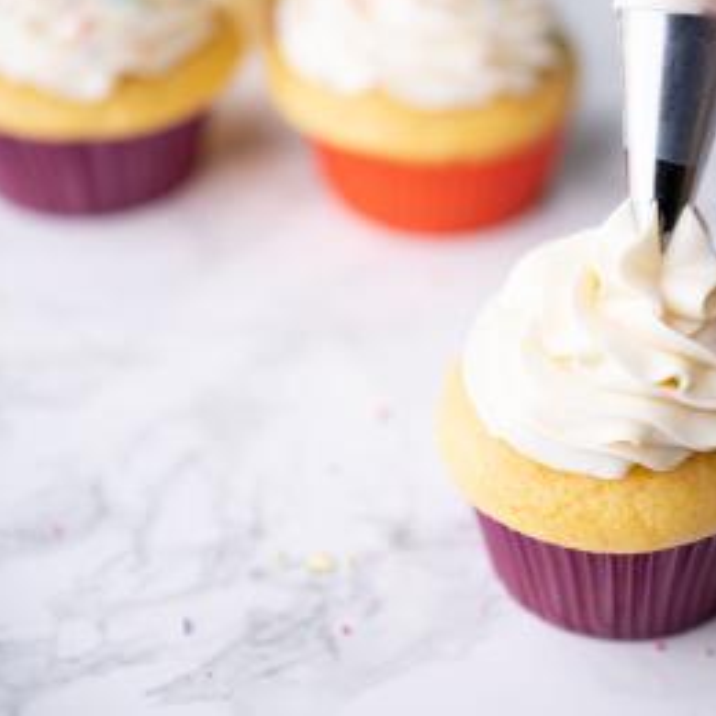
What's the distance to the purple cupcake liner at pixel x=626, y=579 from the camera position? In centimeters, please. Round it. 54 centimeters.
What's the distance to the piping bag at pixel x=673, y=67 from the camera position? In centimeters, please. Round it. 50 centimeters.
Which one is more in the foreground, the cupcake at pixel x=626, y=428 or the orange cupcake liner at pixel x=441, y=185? The cupcake.
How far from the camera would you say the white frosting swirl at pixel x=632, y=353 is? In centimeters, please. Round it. 52 centimeters.
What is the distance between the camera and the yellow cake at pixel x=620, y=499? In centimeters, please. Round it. 53 centimeters.
